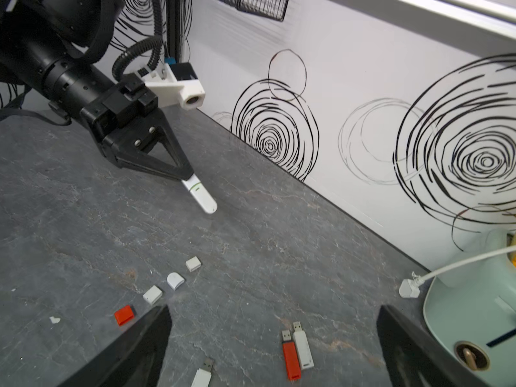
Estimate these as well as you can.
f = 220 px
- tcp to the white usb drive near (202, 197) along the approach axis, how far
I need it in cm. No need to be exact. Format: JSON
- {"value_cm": 18}
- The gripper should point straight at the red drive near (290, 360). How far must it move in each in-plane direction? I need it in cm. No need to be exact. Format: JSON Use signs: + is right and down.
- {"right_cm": 2, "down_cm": 23}
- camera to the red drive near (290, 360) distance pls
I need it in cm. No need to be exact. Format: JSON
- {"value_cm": 29}
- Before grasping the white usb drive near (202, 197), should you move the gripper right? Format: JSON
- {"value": false}
